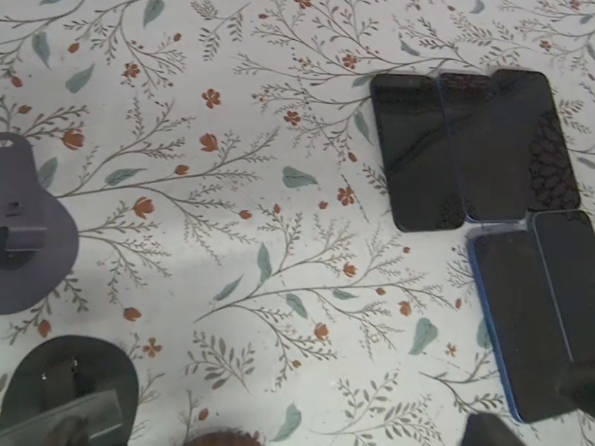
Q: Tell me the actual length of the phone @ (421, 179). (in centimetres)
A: 14.1 cm
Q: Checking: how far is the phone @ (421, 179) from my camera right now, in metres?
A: 0.441 m
